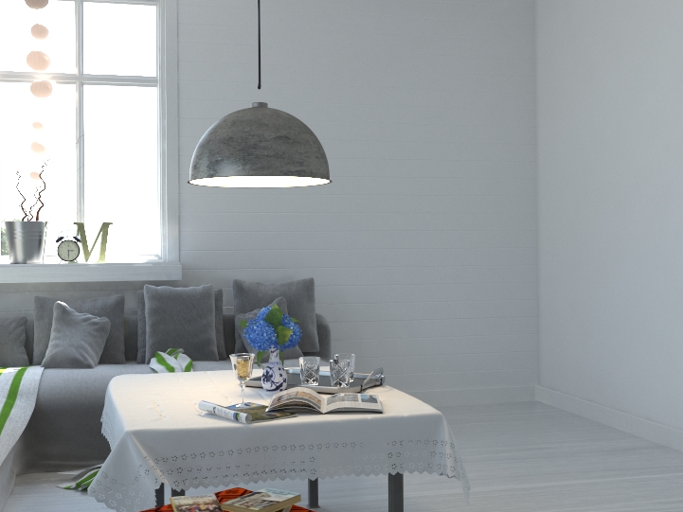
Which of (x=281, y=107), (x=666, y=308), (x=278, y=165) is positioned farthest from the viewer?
(x=281, y=107)

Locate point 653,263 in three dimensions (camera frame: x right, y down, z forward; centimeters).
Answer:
(210, 5, 575)

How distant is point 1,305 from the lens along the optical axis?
6.16 meters

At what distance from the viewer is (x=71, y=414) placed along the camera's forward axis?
16.3ft

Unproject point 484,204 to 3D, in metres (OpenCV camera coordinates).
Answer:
(1.21, -0.43, 7.17)

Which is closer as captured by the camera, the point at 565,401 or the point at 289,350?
the point at 289,350

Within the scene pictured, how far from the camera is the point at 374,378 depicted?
379 cm

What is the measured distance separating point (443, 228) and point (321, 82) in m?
1.58

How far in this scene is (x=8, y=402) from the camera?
479cm

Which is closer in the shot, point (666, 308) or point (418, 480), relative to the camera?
point (418, 480)

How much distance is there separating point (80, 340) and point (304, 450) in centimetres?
316

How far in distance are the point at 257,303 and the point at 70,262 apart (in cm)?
142

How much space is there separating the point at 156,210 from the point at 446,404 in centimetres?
287

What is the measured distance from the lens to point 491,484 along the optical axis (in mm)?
4702

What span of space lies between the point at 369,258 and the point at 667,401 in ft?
8.14

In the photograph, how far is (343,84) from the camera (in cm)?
684

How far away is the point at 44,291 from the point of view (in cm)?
624

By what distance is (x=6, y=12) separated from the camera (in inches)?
245

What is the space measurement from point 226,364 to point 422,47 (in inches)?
125

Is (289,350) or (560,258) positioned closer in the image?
(289,350)

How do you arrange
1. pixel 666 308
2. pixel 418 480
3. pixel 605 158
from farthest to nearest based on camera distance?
1. pixel 605 158
2. pixel 666 308
3. pixel 418 480

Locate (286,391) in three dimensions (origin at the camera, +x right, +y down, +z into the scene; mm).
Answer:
(-215, 528, 3275)

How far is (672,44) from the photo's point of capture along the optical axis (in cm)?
552
